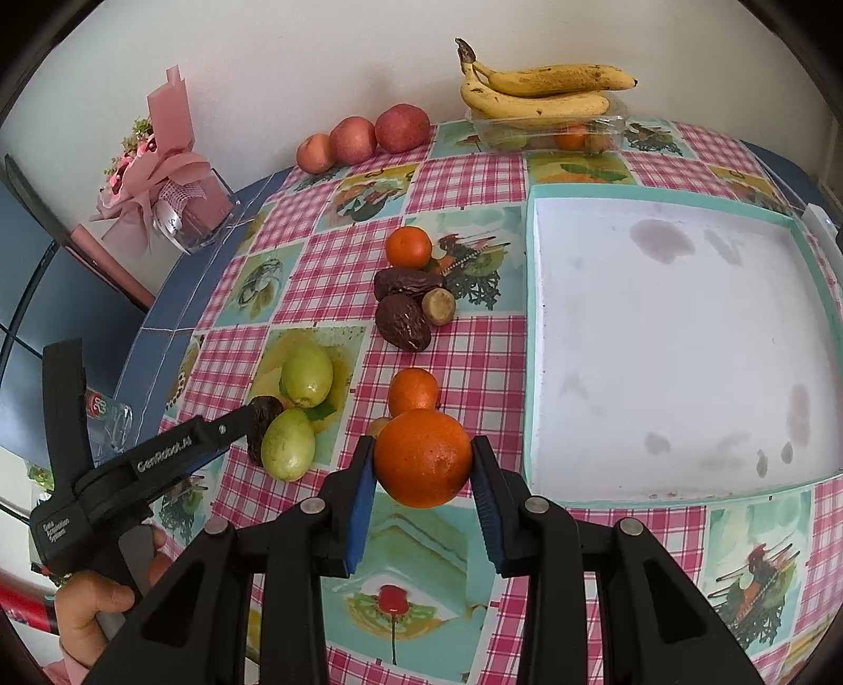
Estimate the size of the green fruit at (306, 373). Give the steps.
Actual size ≈ 5.0 cm
Opposite edges: (306, 341), (306, 408)
Size in pixels = 408 - 341 = 67 px
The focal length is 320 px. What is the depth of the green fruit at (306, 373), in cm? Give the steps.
Distance from the camera = focal length · actual size / size in pixels = 320 · 5.0 / 67 = 23.9 cm
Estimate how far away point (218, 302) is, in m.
0.379
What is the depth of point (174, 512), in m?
0.242
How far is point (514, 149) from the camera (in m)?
0.311
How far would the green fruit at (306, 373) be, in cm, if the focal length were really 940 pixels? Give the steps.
Distance from the camera = focal length · actual size / size in pixels = 940 · 5.0 / 67 = 70.1 cm
